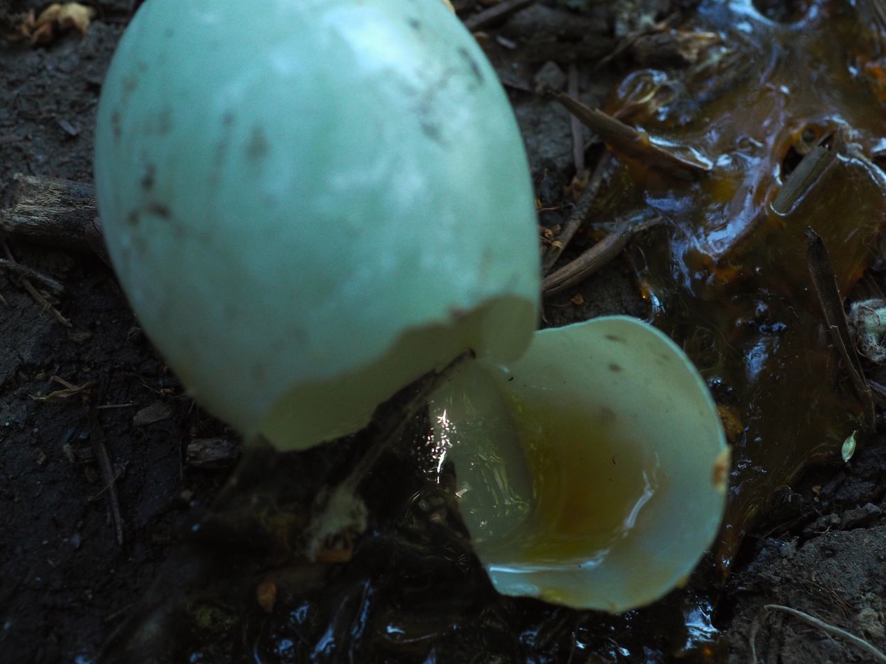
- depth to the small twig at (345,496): 5 in
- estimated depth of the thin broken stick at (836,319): 6 in
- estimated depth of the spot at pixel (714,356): 6 in
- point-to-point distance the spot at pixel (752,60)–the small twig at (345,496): 3 in
